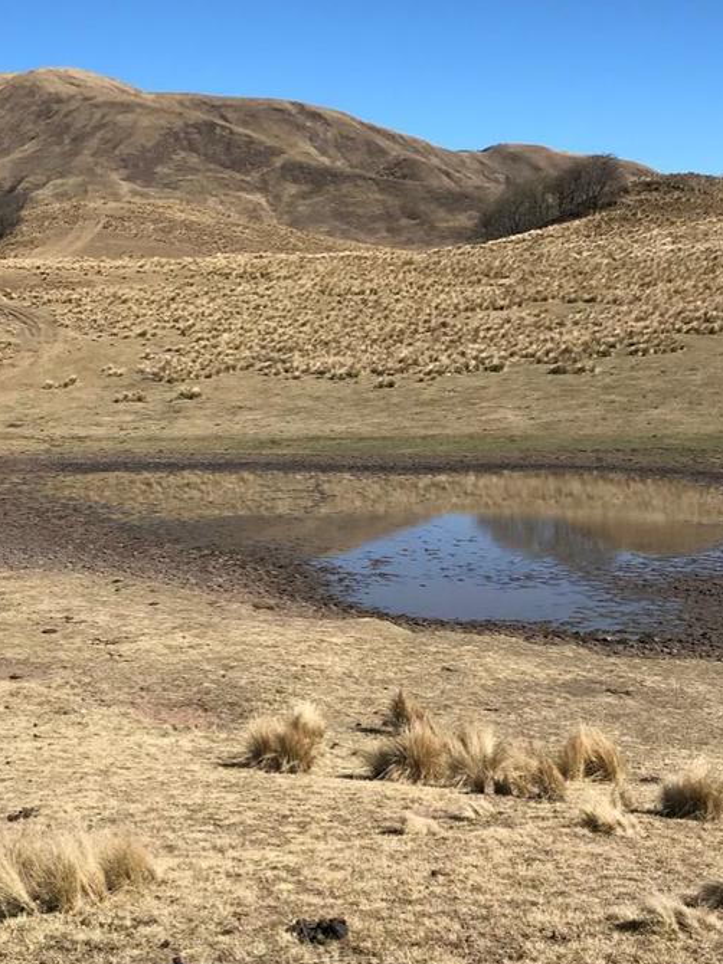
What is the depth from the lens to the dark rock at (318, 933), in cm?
651.2
